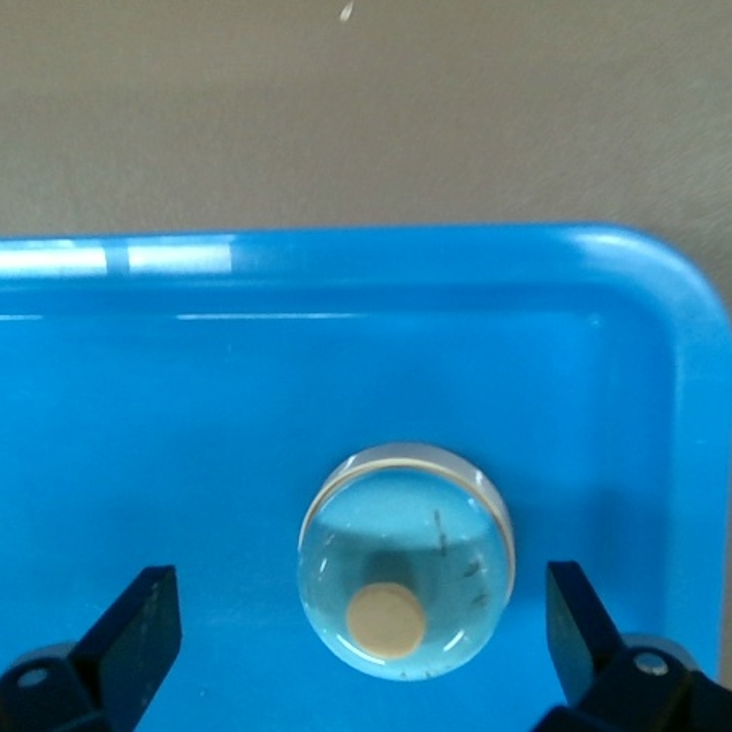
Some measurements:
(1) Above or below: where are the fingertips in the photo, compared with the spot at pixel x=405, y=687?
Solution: Above.
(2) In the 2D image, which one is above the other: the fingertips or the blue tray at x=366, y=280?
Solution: The blue tray at x=366, y=280.
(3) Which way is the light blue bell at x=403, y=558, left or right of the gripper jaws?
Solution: Right.
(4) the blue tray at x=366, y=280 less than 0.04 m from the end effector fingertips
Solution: No.
